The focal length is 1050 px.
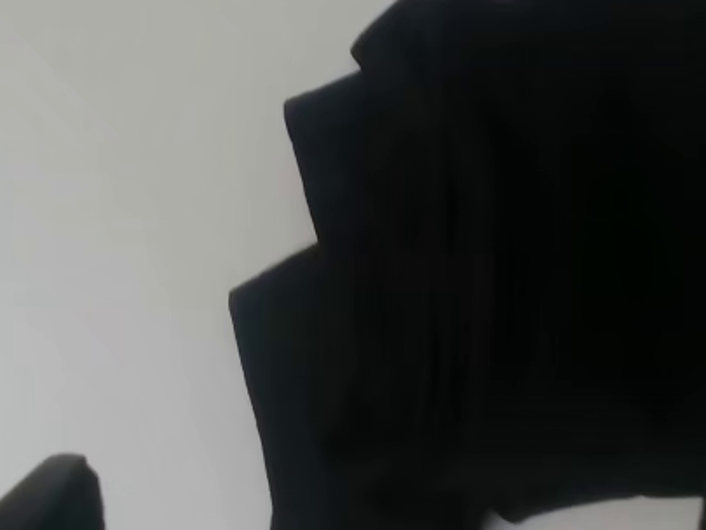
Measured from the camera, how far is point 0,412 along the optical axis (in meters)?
0.331

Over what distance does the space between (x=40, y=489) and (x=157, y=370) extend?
0.223 meters

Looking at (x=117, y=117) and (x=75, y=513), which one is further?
(x=117, y=117)

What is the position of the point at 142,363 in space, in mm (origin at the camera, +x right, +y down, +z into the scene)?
(-66, 31, 333)

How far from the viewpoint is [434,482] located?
31.0cm

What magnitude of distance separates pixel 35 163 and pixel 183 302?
0.064 meters

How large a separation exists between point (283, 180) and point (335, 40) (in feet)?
0.156

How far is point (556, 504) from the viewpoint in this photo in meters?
0.320

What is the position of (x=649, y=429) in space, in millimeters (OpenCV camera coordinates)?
(84, 47, 302)

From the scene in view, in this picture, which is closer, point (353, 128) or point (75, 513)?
point (75, 513)

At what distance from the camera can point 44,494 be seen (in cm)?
11.0

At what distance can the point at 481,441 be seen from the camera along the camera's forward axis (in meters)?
0.303

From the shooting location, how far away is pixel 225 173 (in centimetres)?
33.5

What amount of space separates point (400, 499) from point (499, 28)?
0.141 metres

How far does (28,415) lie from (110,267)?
0.052 metres

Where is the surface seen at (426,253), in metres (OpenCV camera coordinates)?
(0.021, -0.003, 0.304)

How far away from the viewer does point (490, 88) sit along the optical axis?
0.301m

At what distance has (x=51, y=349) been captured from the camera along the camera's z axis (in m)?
0.332

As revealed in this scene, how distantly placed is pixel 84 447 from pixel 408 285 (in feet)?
0.377

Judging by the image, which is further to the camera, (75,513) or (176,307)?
(176,307)

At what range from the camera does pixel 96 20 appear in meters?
0.334
